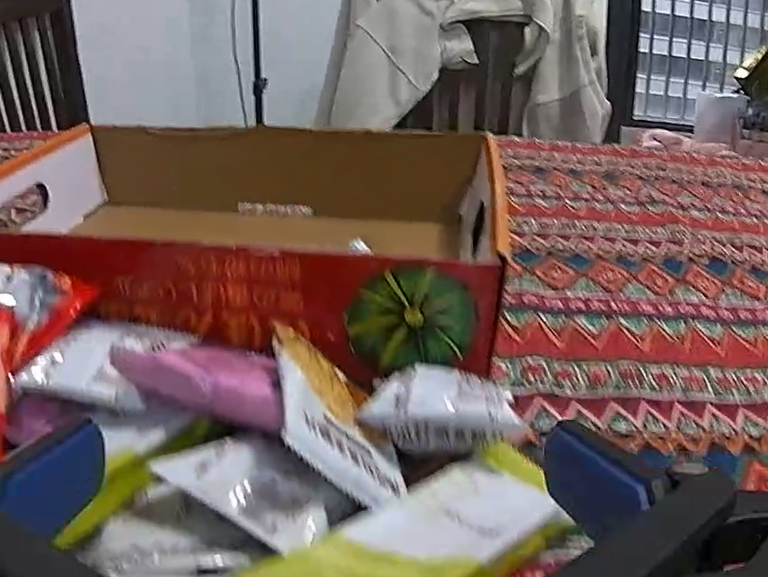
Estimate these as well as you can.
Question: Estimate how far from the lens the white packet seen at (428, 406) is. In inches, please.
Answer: Approx. 9.5 in.

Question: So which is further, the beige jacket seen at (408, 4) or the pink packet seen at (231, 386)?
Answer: The beige jacket.

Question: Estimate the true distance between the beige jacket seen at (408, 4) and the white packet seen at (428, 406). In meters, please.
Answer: Approx. 1.134 m.

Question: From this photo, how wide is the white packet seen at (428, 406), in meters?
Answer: Approx. 0.033 m.

